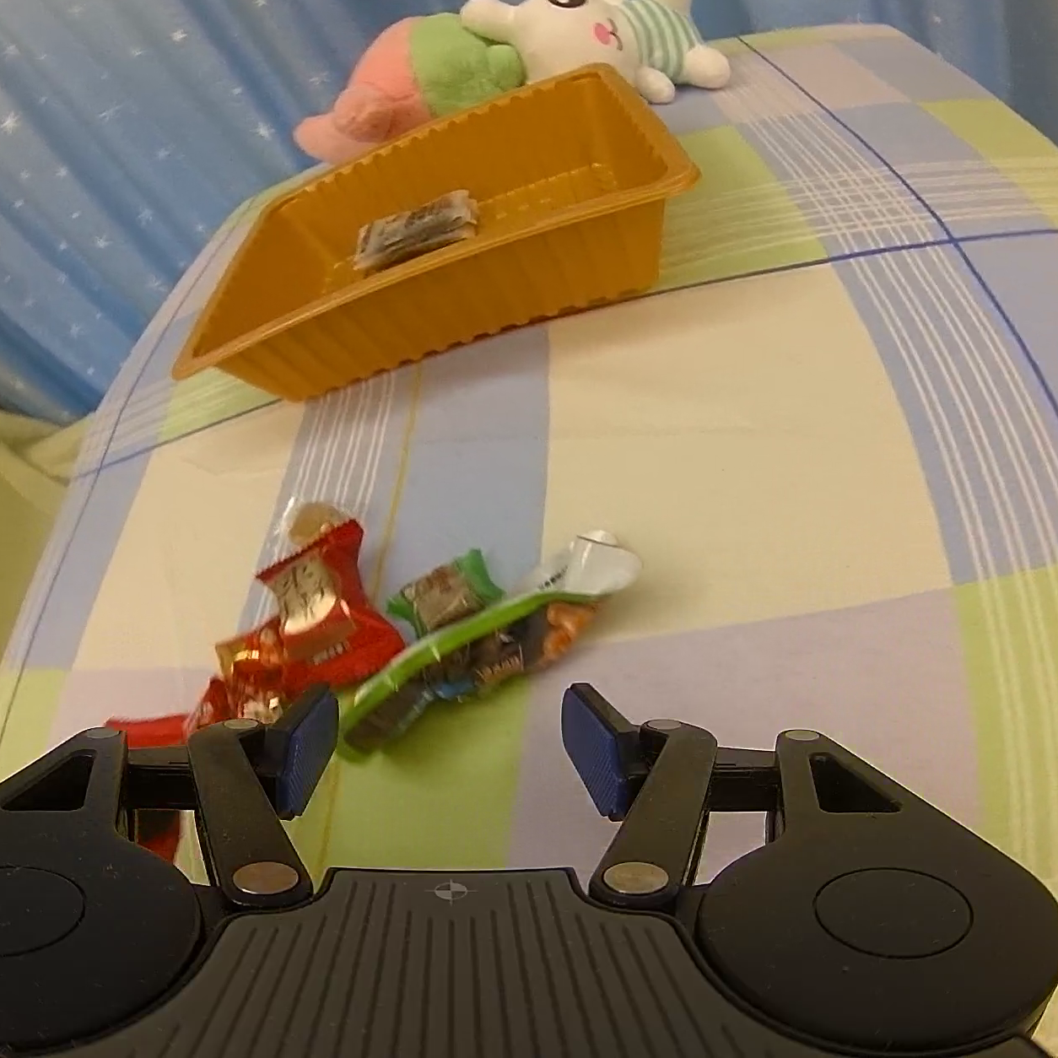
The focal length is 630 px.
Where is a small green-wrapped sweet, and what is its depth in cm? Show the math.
Position in the image: (447, 594)
Endpoints: (398, 619), (489, 573)
Size in the image = sqrt((489 - 398)**2 + (619 - 573)**2) = 102 px
Actual size ~ 3.9 cm
Distance = focal length * actual size / size in the image = 630 * 3.9 / 102 = 24.1 cm
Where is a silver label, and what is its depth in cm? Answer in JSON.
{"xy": [316, 606], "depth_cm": 23.3}
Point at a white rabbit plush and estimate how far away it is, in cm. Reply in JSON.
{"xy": [612, 24], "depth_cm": 34.0}
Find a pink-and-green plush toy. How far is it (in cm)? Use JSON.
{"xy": [418, 88], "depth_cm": 38.1}
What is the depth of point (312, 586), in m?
0.237
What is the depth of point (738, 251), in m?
0.268
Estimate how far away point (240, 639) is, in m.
0.259
